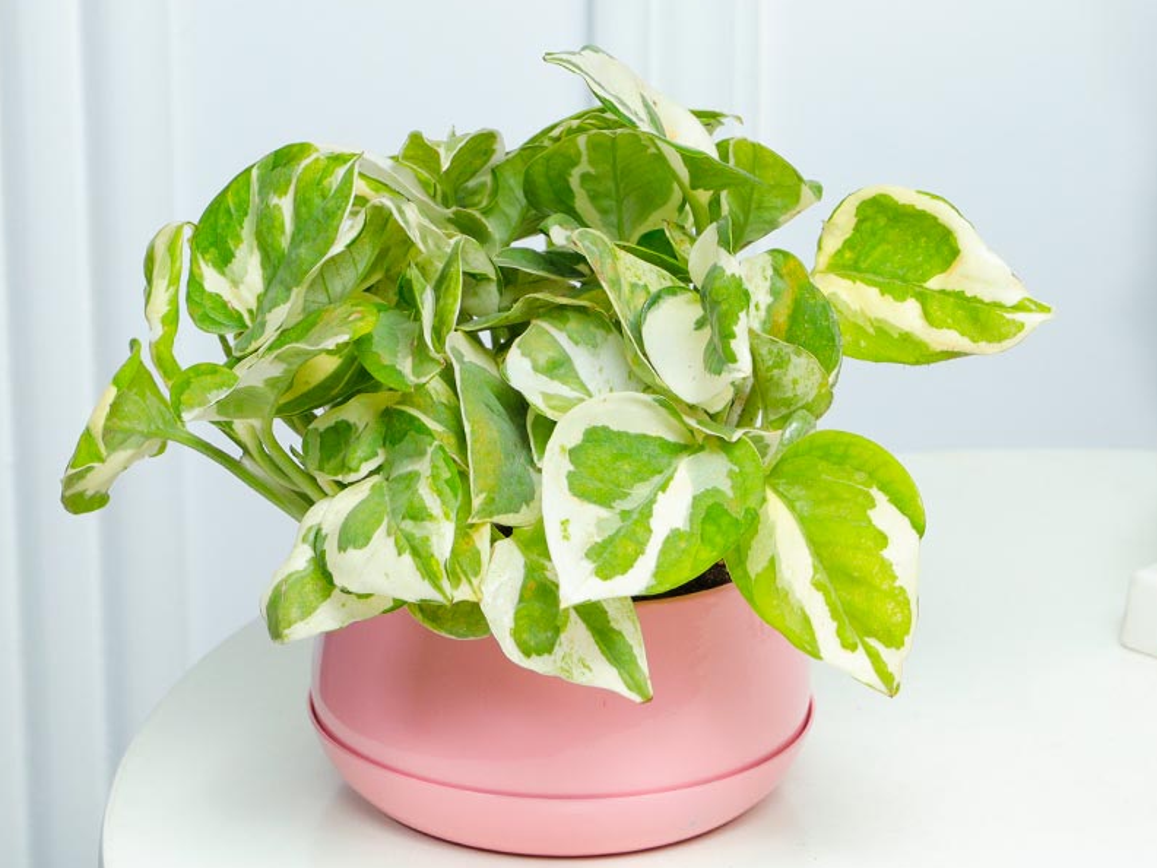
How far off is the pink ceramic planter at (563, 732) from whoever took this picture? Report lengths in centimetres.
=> About 92.6 cm.
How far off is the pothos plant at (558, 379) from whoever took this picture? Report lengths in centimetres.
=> About 90.7 cm.
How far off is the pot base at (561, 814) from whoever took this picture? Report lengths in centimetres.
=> About 93.9 cm.
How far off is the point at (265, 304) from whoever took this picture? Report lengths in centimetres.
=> About 92.0 cm.
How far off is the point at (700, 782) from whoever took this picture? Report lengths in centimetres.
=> About 94.5 cm.
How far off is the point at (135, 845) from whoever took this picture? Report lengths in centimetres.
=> About 97.6 cm.
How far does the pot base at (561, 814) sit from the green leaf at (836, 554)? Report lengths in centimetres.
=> About 12.1 cm, straight-line.
